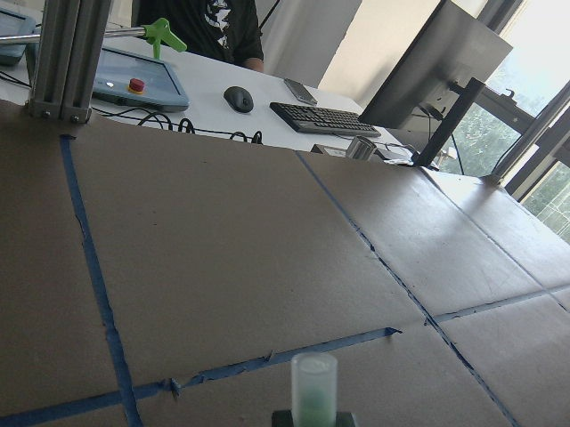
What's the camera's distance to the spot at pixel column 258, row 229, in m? 0.536
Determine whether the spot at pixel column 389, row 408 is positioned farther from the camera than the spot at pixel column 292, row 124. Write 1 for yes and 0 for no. 0
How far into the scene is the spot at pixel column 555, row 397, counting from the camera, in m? 0.537
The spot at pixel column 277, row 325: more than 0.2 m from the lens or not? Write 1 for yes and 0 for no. 1
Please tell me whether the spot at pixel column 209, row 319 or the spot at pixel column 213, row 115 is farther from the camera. spot at pixel column 213, row 115
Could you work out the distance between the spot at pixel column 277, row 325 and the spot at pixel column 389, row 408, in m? 0.134
